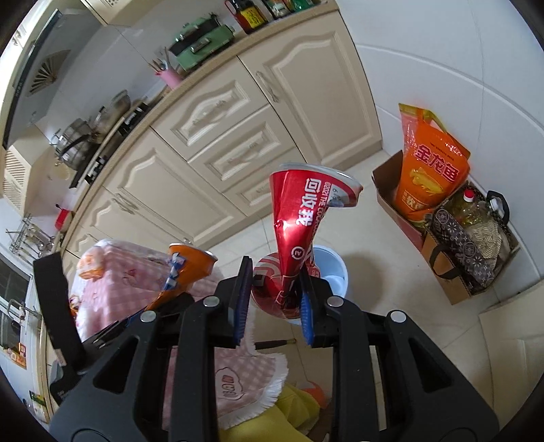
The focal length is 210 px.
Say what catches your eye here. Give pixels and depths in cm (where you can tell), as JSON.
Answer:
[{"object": "orange rice bag", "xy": [432, 170], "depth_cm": 50.7}, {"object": "orange can", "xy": [185, 272]}, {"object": "crushed red cola can", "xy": [299, 221], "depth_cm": 9.0}, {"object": "blue bin", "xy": [335, 272]}]

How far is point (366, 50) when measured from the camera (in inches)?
20.96

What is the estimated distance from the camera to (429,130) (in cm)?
46.8

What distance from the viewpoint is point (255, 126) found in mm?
763

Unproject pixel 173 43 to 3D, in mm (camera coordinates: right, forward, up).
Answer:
(-394, 562, 654)

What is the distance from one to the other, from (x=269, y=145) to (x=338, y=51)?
48.4cm

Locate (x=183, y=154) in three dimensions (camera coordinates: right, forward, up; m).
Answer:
(-0.359, 0.766, 0.220)

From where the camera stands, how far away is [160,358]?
0.055 meters

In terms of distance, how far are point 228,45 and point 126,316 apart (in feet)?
2.970

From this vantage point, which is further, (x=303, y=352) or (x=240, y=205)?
(x=240, y=205)

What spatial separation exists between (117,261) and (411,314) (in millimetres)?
868

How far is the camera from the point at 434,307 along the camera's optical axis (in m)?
0.519

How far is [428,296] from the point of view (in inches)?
21.79

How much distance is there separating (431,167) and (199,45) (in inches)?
35.54

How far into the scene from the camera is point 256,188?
98.6cm

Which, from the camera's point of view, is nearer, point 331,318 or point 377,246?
point 331,318

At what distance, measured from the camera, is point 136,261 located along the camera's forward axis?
349mm

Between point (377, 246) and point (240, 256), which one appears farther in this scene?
point (240, 256)
